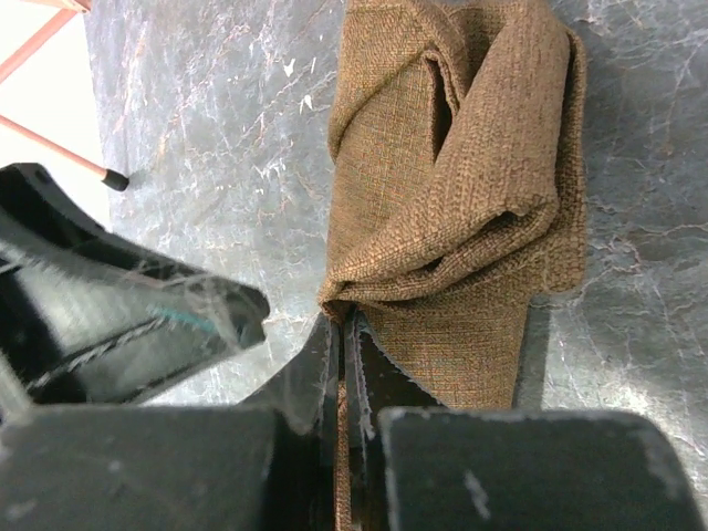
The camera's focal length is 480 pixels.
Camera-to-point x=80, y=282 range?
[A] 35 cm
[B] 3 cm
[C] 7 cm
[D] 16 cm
[D] 16 cm
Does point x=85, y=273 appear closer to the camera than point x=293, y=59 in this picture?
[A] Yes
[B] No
[A] Yes
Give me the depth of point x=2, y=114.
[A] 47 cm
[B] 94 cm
[A] 47 cm
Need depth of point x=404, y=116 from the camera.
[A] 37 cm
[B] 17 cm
[B] 17 cm
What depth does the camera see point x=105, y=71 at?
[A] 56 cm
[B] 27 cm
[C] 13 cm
[A] 56 cm
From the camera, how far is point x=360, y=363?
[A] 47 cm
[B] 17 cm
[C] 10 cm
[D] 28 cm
[C] 10 cm
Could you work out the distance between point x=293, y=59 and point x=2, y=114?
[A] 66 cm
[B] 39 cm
[B] 39 cm
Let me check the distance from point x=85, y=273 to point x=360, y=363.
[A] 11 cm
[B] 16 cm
[A] 11 cm
